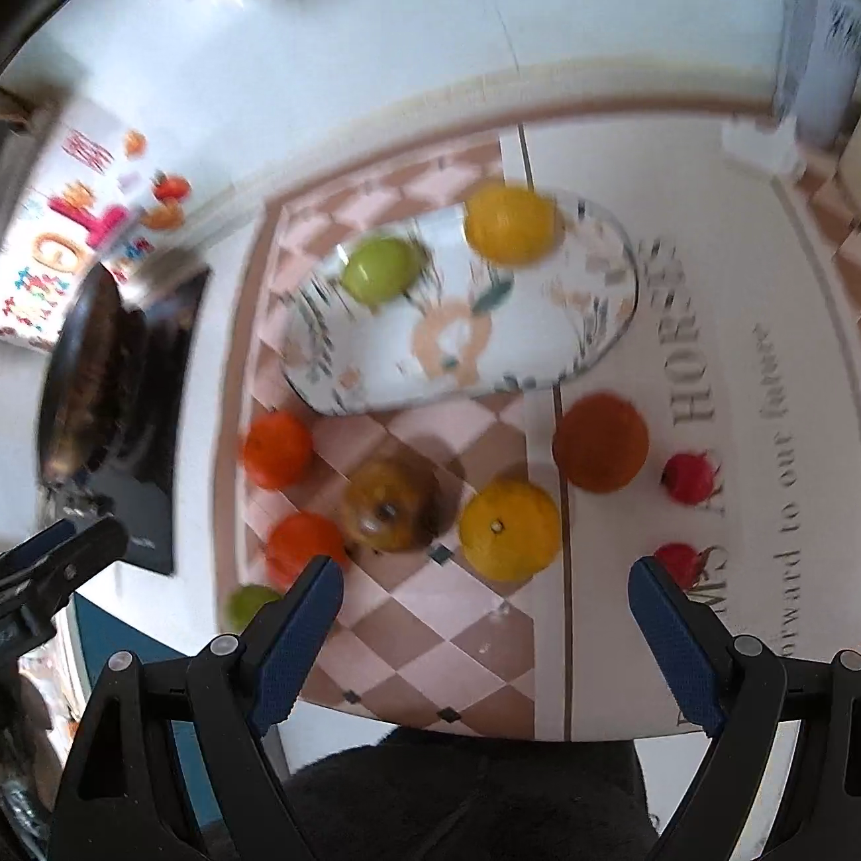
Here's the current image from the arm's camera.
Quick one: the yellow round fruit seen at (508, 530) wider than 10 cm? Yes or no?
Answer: no
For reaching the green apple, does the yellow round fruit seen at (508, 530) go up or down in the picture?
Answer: up
